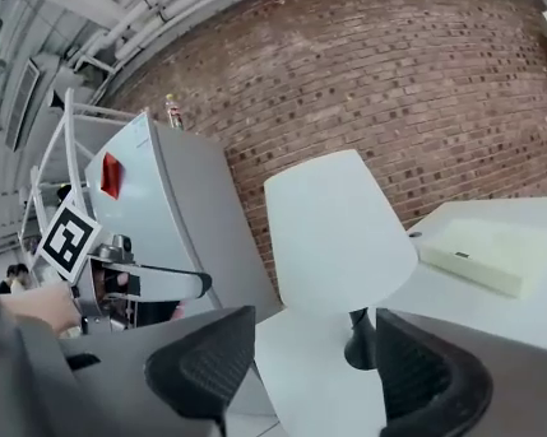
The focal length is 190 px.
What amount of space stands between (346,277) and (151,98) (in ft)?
6.108

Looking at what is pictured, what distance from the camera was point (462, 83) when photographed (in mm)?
672

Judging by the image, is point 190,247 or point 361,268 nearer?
point 361,268

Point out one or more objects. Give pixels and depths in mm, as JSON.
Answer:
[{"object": "lamp", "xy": [339, 228], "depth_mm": 202}]

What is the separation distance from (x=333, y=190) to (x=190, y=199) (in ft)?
2.205

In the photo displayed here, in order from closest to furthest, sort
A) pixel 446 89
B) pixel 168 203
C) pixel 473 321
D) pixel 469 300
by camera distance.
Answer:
pixel 473 321, pixel 469 300, pixel 168 203, pixel 446 89

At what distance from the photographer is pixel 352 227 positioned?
19.9 centimetres

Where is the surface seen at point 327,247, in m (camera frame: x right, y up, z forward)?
(0.058, -0.033, 0.205)

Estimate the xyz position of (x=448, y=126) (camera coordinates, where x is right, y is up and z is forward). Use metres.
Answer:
(0.986, 0.543, 0.771)

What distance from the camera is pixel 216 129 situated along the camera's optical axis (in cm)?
119.3

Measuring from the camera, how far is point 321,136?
39.92 inches

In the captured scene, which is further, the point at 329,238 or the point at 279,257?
the point at 279,257

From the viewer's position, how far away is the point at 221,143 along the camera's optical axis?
111.2 cm

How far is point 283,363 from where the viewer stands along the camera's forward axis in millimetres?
375

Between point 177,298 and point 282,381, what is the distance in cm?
30.4

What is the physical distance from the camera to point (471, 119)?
70.5cm

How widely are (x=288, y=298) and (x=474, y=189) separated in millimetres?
1332

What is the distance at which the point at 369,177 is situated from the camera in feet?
0.714
